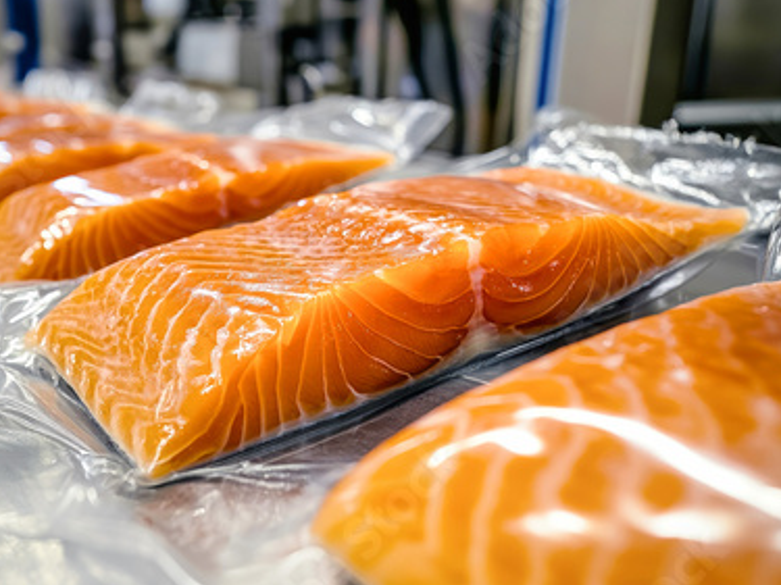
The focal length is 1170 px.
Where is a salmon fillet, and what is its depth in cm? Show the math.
Position in the image: (342, 302)
Edges: (67, 377), (742, 215)
Size in pixels = sqrt((742 - 67)^2 + (377 - 215)^2) = 694 px
True size: about 19.0 cm
Depth = focal length * true size / size in pixels = 1170 * 19.0 / 694 = 32.0 cm
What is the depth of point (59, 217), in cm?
41.8
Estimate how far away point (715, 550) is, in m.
0.228
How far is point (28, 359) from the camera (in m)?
0.345
